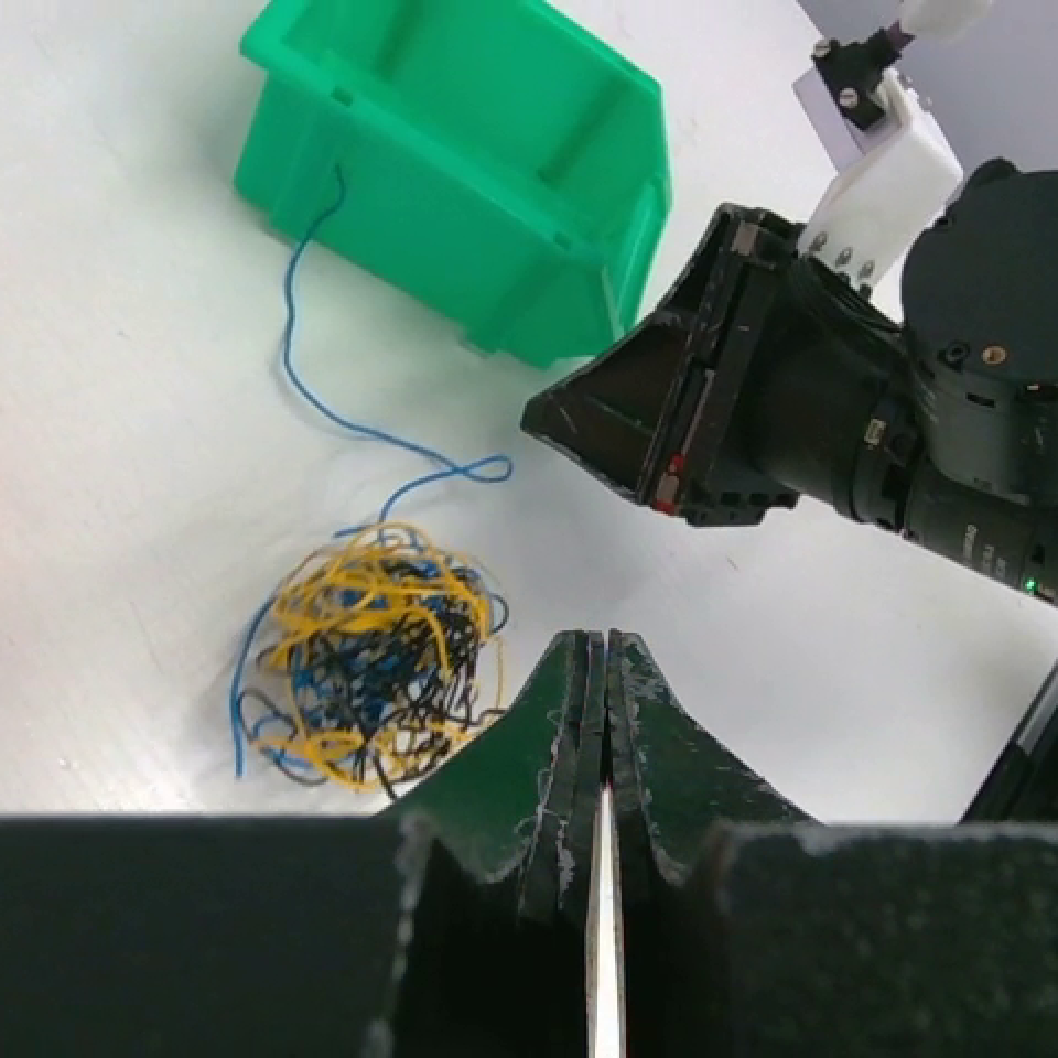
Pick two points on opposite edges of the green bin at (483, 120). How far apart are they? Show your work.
Actual span ≈ 18.7 cm
Edges: (236, 182), (668, 182)
Span in the image = 668 - 236 = 432 px
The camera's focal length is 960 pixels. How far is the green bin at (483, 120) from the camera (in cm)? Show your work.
Distance = focal length * actual span / span in the image = 960 * 18.7 / 432 = 41.6 cm
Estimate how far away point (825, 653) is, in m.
0.46
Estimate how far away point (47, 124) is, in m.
0.34
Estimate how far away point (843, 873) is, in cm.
3.2
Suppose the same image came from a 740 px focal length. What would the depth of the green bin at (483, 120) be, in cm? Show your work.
Distance = focal length * actual span / span in the image = 740 * 18.7 / 432 = 32.0 cm
